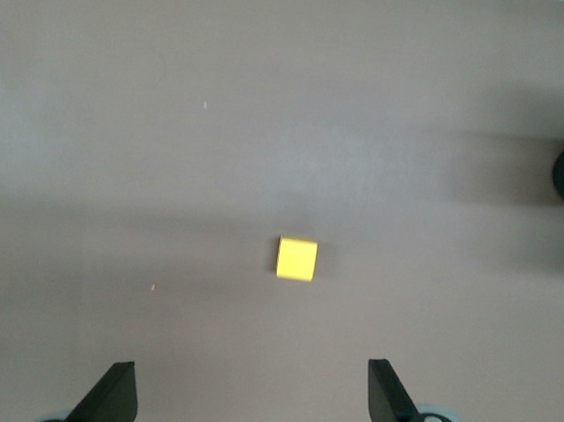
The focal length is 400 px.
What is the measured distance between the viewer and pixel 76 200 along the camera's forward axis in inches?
22.38

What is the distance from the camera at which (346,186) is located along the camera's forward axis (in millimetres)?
572

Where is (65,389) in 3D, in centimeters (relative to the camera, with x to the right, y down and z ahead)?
(-33.0, 27.4, 58.4)

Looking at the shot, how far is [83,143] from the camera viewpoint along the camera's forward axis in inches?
22.21

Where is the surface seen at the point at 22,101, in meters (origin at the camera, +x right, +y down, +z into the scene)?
(-0.370, -0.157, 0.559)

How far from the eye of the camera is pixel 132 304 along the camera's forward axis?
0.578 metres

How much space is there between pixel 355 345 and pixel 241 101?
39.6 cm

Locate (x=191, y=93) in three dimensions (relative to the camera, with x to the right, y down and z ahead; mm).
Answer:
(-128, -167, 562)

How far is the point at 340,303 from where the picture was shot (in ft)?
1.909

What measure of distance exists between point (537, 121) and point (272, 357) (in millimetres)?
517

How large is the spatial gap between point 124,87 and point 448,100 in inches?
18.14

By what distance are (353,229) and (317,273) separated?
0.084 m

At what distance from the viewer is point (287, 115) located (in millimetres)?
565

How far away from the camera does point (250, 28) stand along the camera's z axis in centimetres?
55.8

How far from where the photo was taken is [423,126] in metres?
0.568

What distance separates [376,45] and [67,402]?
700 millimetres

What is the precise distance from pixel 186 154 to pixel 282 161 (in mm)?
138

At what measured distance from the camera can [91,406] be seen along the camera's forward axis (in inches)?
4.48
